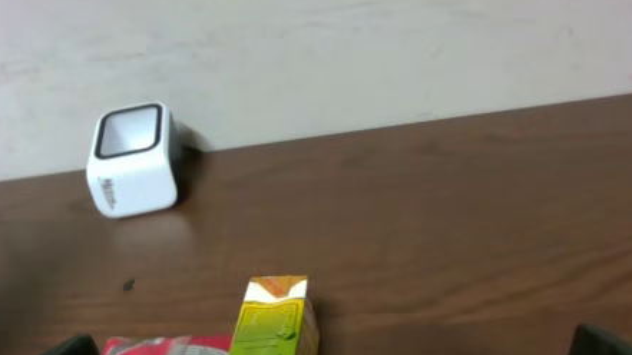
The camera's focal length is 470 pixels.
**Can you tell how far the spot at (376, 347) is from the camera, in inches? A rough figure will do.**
12 inches

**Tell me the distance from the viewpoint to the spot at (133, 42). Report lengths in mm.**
573 millimetres

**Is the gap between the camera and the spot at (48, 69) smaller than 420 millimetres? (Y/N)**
N

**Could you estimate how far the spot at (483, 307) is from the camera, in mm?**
317 millimetres

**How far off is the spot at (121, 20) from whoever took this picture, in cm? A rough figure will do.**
56 centimetres

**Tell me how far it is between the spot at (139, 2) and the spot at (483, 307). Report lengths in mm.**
494 millimetres

